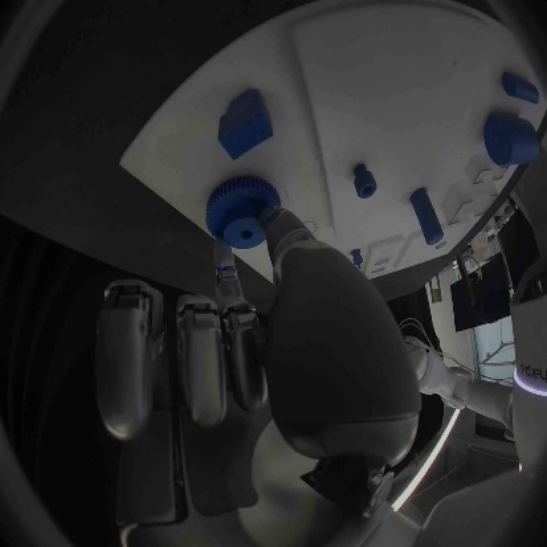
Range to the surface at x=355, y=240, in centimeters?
about 20.9 cm
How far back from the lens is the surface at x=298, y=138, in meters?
about 0.095 m
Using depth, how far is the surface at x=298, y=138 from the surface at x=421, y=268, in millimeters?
about 449 mm
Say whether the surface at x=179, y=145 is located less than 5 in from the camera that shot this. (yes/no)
yes
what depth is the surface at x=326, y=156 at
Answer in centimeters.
about 9.2 cm
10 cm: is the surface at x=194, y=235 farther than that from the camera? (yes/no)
yes
